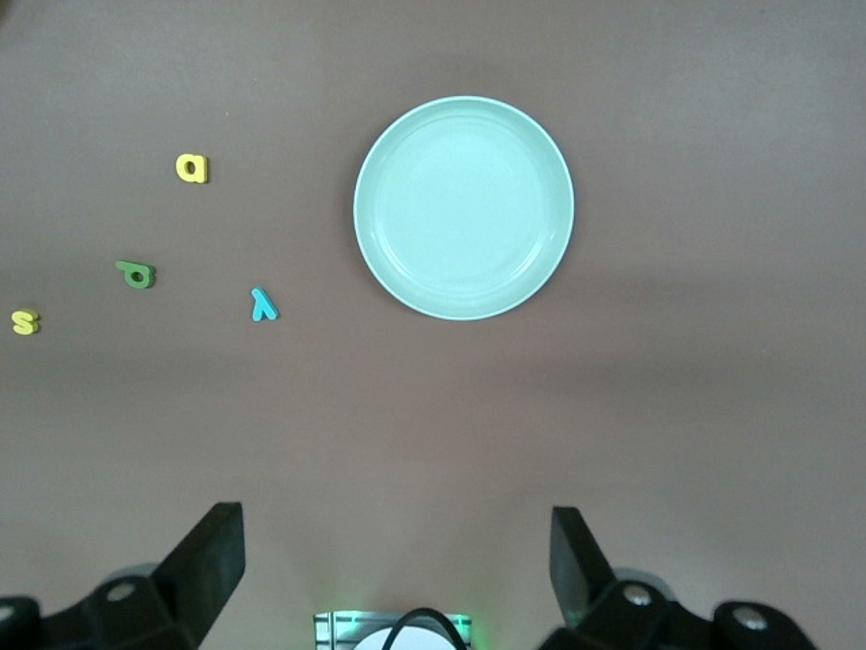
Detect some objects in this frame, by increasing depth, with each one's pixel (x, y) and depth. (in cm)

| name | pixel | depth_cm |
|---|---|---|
| turquoise plate | [464, 205] | 49.0 |
| blue letter | [263, 306] | 51.8 |

